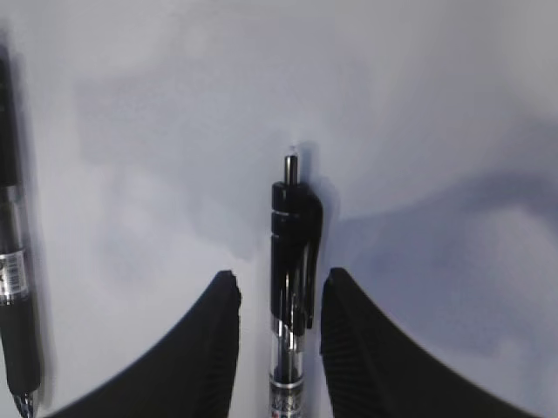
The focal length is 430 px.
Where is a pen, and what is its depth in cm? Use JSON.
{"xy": [297, 215], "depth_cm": 12.9}
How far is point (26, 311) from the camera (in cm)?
16.0
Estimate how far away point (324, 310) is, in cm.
10.9
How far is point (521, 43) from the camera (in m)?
0.116
